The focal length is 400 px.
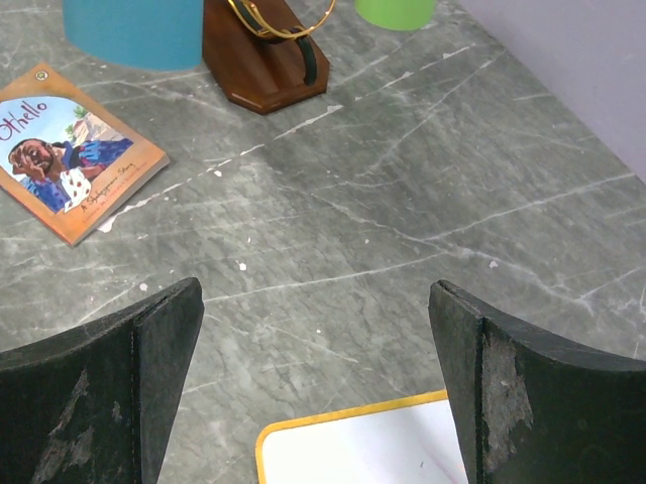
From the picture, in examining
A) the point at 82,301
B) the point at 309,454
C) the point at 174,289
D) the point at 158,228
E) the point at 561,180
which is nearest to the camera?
the point at 174,289

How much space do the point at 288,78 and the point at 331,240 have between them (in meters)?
0.212

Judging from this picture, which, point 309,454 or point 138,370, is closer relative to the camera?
point 138,370

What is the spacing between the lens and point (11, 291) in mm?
361

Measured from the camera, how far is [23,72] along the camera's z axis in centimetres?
45.6

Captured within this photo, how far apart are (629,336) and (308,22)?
1.788ft

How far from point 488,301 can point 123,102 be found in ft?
1.522

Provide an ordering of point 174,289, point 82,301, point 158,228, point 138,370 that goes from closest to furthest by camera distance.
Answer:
point 138,370 < point 174,289 < point 82,301 < point 158,228

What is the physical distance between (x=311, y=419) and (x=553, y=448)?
25.2cm

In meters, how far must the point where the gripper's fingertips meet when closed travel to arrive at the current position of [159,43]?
0.189

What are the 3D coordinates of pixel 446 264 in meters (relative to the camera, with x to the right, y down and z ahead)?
(0.124, 0.027, 0.424)

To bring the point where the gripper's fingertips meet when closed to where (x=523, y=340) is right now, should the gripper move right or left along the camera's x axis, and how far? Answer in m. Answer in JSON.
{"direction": "right", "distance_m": 0.046}

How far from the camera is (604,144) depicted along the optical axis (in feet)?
1.704

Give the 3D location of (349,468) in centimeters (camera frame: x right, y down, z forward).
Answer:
(1.3, 16.0, 27.5)

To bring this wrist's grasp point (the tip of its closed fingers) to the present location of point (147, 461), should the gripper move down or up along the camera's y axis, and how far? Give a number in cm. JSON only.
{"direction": "down", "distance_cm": 4.1}

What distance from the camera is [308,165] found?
45.1 centimetres

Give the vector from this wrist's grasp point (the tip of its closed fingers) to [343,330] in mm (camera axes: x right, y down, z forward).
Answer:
(16, 71, 234)

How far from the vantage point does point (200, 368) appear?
1.163 feet

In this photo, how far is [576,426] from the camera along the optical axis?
0.212 ft

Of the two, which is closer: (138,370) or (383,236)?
(138,370)

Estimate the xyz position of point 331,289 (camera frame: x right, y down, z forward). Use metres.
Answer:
(0.001, 0.051, 0.398)

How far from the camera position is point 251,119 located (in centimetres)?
46.7

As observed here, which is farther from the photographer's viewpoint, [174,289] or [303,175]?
[303,175]

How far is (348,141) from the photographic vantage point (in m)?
0.471

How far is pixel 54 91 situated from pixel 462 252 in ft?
1.601

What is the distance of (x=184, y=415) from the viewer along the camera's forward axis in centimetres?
33.8

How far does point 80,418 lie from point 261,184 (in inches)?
14.77
